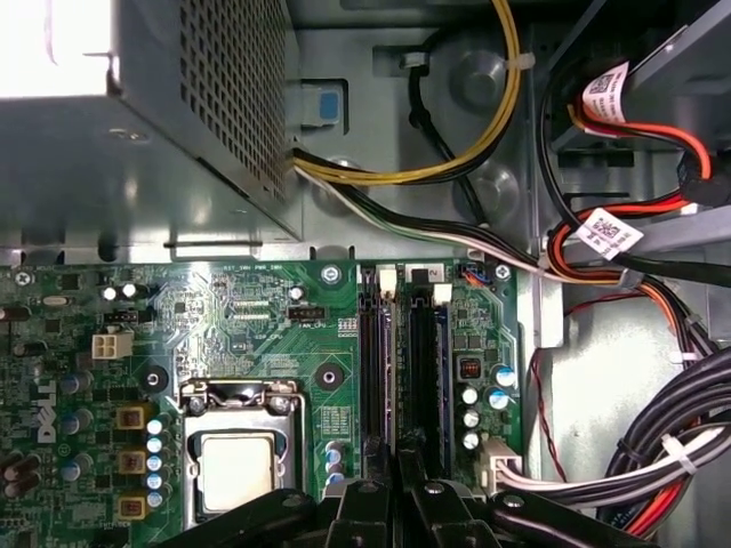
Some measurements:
The distance between the lens and the green motherboard at (x=229, y=320) is 0.192 m.
The camera sees pixel (x=229, y=252) at a depth of 0.198 m.
The estimated depth of pixel (x=197, y=357) from the camera is 0.191 m.
Looking through the camera, pixel (x=513, y=219) is about 0.202 m away.
The z-distance from the camera to pixel (x=474, y=387) is 0.183 m.
From where the picture was taken, pixel (x=504, y=364) is about 0.186 m away.
